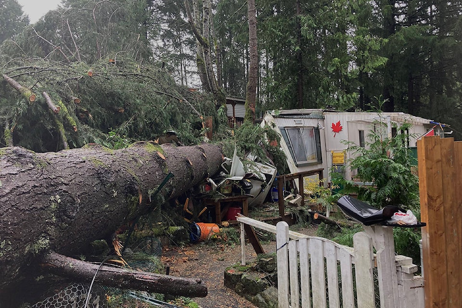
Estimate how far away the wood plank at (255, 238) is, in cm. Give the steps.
Edge pixels: (245, 223), (260, 253)
True size ≈ 43.3 cm
Apparent size = √((260 - 245)² + (253 - 223)²) = 34 px
Focal length ≈ 310 px
Depth = focal length × true size / apparent size = 310 × 43.3 / 34 = 394.8 cm
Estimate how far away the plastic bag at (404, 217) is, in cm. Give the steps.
Edge pixels: (388, 221), (417, 221)
True size ≈ 15.3 cm
Apparent size = 417 - 388 = 29 px
Depth = focal length × true size / apparent size = 310 × 15.3 / 29 = 163.6 cm
